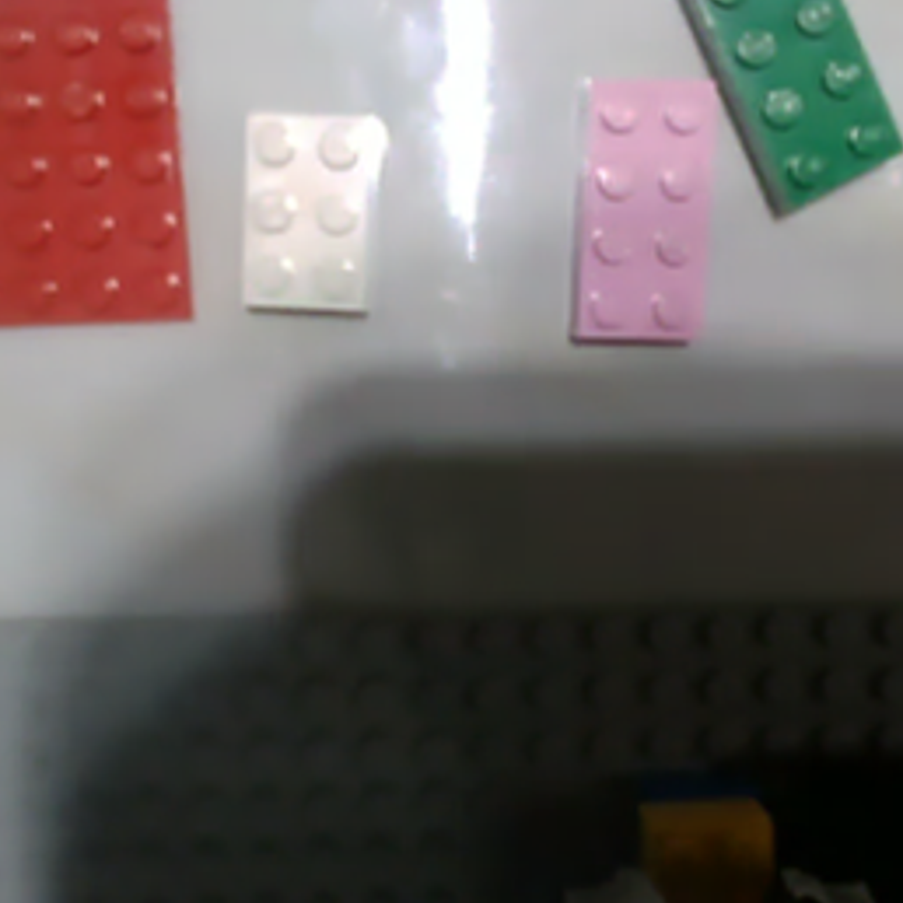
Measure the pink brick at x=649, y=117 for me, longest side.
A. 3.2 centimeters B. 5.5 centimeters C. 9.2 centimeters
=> A
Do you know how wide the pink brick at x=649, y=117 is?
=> 1.7 centimeters.
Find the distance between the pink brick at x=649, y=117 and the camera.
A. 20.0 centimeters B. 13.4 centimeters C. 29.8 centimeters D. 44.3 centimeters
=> A
